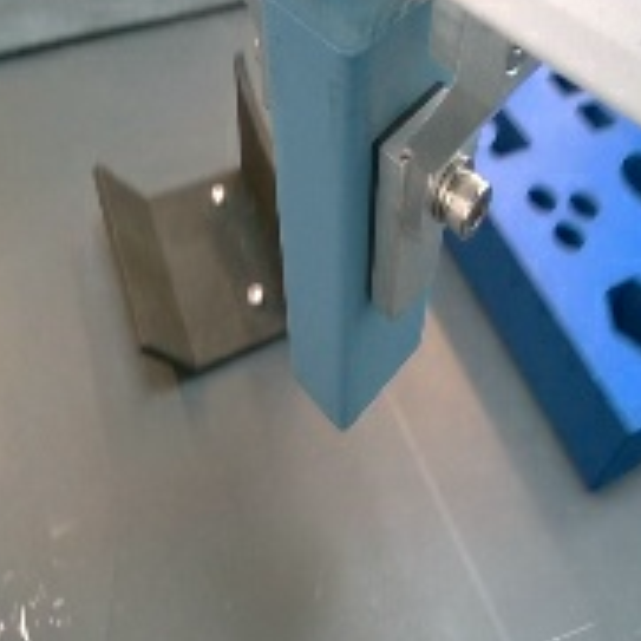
Query: From this vantage point, how far off is the surface at x=440, y=479?
Result: 30.3 cm
Query: Is the surface at x=525, y=104 less than 30 cm from the camera?
Result: no
Query: Check which of the surface at x=582, y=47 and the surface at x=564, y=458 is farther from the camera.
Result: the surface at x=564, y=458
Query: Could you estimate how far the surface at x=210, y=320 is from the camera?
Result: 34.2 cm
Query: Is the surface at x=501, y=93 more than 5 cm from where the picture was taken?
Result: yes
Query: The surface at x=564, y=458 from the surface at x=37, y=146, distance?
Result: 40.5 cm
